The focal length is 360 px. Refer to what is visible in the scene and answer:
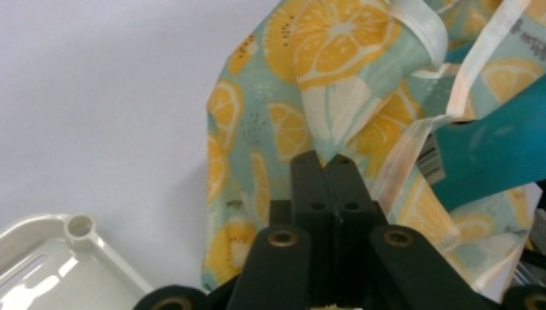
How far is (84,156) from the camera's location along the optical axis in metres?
0.26

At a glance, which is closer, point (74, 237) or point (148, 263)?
point (74, 237)

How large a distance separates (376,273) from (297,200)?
2.6cm

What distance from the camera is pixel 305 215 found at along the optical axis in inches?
3.20

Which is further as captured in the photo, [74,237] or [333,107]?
[74,237]

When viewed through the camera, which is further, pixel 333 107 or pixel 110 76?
pixel 110 76

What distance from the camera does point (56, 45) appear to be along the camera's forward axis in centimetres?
28.6

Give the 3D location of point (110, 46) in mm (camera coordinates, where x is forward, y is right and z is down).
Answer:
(302, -136, -91)

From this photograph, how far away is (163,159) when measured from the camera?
11.06 inches

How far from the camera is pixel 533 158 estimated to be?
114 millimetres

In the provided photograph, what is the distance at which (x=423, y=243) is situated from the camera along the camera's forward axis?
0.225 ft

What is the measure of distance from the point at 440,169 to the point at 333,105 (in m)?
0.05

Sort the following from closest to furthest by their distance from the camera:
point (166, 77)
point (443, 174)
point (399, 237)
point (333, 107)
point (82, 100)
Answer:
point (399, 237), point (333, 107), point (443, 174), point (82, 100), point (166, 77)

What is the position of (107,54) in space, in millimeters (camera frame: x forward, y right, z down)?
(299, -136, -83)

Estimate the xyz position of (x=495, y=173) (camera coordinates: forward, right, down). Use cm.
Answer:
(10.6, 6.9, 0.6)

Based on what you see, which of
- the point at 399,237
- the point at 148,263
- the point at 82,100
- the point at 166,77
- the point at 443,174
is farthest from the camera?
the point at 166,77

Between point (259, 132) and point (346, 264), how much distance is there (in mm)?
74

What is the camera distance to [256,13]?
1.250ft

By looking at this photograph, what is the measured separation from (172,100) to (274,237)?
0.833 ft

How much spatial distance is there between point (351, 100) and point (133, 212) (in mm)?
207

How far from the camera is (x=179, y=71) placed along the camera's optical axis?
0.32 metres

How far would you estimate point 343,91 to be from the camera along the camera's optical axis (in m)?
0.10
